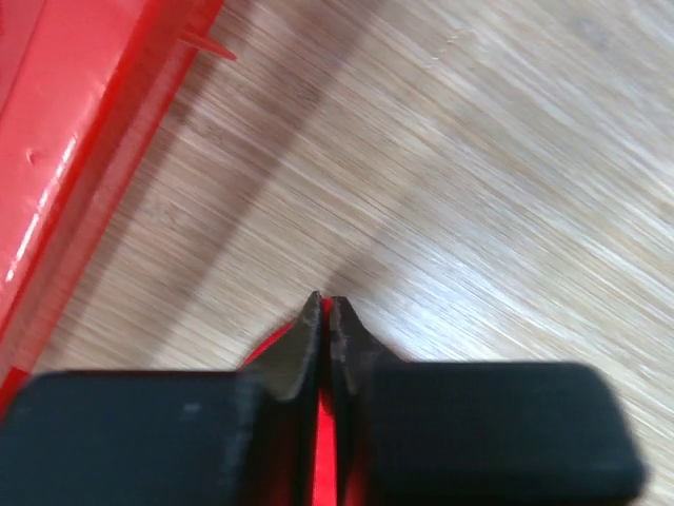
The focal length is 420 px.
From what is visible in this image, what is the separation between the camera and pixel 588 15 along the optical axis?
0.127 m

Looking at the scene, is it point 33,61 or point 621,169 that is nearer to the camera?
point 33,61

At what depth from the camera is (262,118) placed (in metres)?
0.139

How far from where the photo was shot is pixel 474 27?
0.129 m

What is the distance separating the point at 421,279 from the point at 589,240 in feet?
0.204

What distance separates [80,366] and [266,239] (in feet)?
0.326

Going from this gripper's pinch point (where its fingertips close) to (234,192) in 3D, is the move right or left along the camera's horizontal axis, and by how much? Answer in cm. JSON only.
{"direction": "left", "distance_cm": 3.4}

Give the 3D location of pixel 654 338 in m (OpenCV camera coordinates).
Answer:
(0.125, 0.033, 0.161)

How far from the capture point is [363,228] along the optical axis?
0.150 metres

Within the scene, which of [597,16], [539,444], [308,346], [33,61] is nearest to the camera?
[539,444]

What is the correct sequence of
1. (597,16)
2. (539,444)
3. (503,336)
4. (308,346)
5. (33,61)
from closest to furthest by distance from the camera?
(539,444) → (33,61) → (308,346) → (597,16) → (503,336)

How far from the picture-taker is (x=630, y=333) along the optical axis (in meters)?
0.161

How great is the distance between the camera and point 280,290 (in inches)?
6.25

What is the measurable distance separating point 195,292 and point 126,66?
0.107 m

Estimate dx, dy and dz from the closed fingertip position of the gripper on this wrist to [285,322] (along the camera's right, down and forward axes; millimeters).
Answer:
(-17, 8, 14)

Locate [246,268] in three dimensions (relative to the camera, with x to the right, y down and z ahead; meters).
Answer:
(-0.034, 0.005, 0.156)

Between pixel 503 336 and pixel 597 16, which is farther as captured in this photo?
pixel 503 336

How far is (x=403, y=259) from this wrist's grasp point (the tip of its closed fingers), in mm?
33

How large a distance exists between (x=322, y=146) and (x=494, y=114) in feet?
0.191

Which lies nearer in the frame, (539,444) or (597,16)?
(539,444)

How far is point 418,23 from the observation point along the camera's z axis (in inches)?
5.08

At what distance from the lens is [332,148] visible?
0.466 feet

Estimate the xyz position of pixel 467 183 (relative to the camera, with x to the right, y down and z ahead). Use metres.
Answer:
(0.045, -0.025, 0.144)

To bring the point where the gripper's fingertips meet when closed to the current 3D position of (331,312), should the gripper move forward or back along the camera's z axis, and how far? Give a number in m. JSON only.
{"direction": "back", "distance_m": 0.018}

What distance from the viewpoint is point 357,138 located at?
141 millimetres

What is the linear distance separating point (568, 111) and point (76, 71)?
0.139 m

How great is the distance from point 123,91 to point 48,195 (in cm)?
2.2
